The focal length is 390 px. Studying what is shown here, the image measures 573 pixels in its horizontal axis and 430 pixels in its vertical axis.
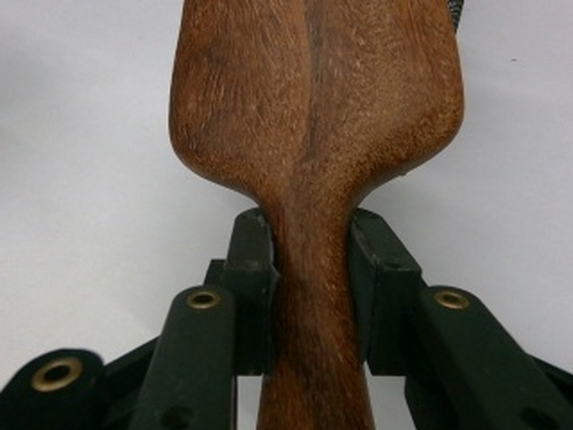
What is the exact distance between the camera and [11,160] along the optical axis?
24.4 cm

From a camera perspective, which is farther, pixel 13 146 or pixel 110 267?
pixel 13 146

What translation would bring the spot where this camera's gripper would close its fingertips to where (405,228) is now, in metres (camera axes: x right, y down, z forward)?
(0.051, 0.000, 0.071)

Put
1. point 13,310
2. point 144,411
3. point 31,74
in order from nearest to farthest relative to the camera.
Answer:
point 144,411, point 13,310, point 31,74

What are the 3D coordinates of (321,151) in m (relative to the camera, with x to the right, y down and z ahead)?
(0.008, -0.014, 0.086)

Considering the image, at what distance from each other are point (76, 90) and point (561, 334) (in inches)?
12.60

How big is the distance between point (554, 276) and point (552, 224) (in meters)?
0.026

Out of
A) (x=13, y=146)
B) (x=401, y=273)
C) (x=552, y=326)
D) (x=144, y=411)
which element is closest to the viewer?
(x=144, y=411)

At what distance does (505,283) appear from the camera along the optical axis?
0.164 meters

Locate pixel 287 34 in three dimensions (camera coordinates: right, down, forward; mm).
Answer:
(0, -41, 88)

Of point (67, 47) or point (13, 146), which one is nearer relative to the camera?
point (13, 146)

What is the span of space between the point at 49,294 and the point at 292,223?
158 millimetres

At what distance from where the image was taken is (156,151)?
9.18 inches

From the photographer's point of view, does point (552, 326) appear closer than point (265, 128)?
No

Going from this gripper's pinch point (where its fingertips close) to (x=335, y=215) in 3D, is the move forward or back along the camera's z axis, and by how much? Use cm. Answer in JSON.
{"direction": "back", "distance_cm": 2.6}

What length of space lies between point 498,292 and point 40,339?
0.202 meters

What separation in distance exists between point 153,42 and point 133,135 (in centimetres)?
10.4

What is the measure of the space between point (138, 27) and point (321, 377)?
1.090 ft

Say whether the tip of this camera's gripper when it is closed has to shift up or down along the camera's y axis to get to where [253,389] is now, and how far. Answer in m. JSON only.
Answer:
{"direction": "down", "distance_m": 0.060}

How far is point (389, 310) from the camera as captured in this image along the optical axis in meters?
0.073

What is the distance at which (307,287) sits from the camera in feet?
0.274

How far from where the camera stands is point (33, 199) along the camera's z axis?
0.222 meters

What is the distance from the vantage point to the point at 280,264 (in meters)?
0.086

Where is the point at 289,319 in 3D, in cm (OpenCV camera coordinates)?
(0.1, 2.2, 8.1)

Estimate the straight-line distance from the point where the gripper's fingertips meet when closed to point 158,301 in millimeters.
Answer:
97

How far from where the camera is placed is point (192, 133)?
9.1 cm

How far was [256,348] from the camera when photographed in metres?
0.072
